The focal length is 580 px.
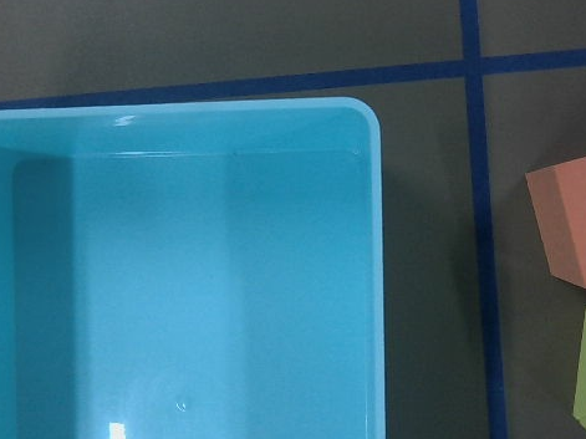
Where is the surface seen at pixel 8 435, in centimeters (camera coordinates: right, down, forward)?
(-17.7, 13.5, 37.1)

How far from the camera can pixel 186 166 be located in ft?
1.17

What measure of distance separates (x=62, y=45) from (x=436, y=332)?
0.29 meters

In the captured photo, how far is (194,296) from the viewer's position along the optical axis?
359 mm

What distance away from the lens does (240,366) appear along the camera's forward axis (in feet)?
1.17

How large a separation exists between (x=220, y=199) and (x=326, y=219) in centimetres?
6.6

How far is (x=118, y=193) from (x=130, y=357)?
0.10m

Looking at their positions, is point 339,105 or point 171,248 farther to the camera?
point 171,248

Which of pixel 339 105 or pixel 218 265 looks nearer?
pixel 339 105

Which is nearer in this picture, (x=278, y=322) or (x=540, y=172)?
(x=540, y=172)

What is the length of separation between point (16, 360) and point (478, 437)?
11.35 inches

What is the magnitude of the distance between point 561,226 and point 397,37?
144 mm

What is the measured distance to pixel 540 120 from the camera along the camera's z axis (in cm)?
32.6

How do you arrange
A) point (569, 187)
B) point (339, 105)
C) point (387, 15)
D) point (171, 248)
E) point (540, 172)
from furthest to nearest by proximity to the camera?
point (171, 248)
point (387, 15)
point (540, 172)
point (569, 187)
point (339, 105)

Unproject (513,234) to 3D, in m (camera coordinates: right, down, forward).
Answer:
(0.128, 0.009, 0.330)

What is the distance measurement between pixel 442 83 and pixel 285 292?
0.16 meters

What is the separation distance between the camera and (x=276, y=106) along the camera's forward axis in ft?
0.81

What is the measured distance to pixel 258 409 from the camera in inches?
13.93

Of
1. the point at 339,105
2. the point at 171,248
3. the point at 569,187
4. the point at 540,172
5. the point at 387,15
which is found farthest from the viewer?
the point at 171,248

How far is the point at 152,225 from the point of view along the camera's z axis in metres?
0.36

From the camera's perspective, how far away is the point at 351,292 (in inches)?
13.54

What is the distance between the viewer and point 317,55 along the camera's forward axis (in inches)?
13.62

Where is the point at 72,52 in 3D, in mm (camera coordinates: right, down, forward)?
(-139, -105, 370)
